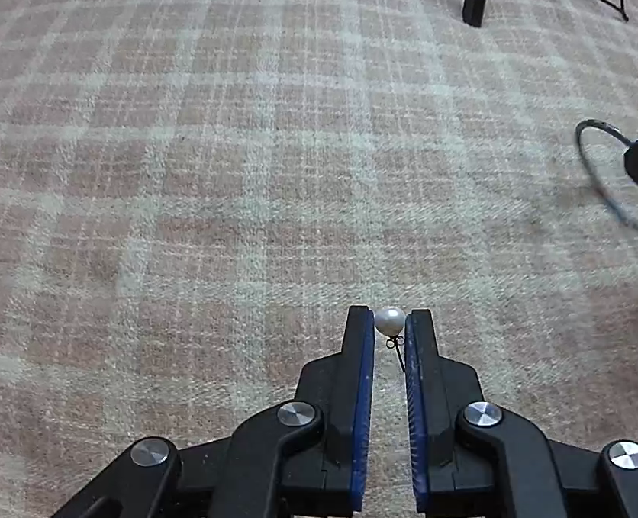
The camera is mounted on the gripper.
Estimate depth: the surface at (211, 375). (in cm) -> Approx. 16.4 centimeters.
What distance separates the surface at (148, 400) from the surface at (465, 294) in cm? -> Approx. 13.0 centimeters.
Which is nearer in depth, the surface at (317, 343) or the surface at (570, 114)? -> The surface at (317, 343).
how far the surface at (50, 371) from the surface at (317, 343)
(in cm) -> Approx. 10.5 centimeters.
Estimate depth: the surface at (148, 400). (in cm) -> Approx. 15.7 centimeters.
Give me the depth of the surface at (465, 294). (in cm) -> Approx. 18.6 centimeters.
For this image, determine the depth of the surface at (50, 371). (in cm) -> Approx. 15.6 centimeters.
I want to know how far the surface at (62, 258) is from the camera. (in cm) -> Approx. 17.7 centimeters.
